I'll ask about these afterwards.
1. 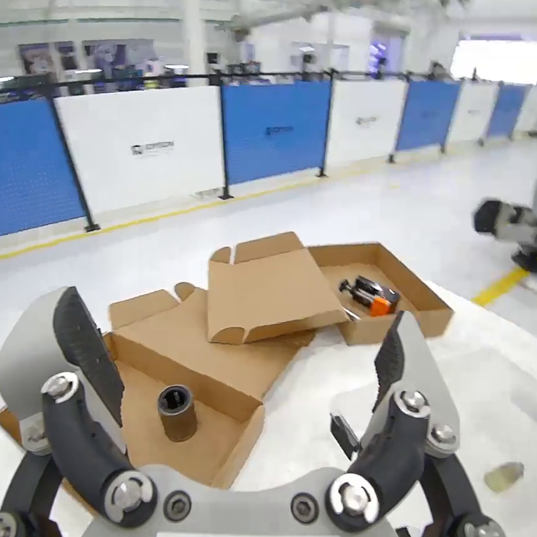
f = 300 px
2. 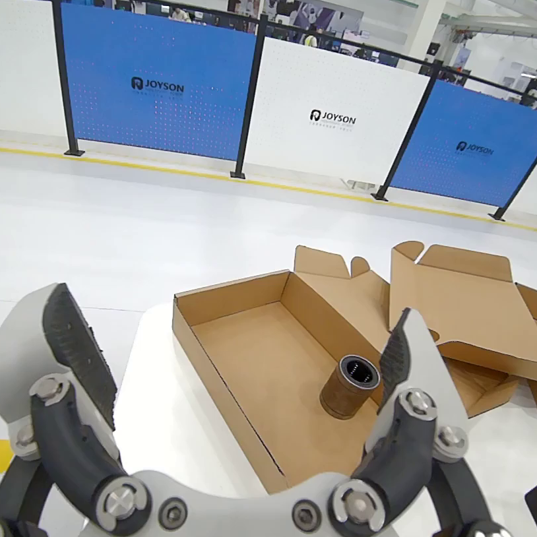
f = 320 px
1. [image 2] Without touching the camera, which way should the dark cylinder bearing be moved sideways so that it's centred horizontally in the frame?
left
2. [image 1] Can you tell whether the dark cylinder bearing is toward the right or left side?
left
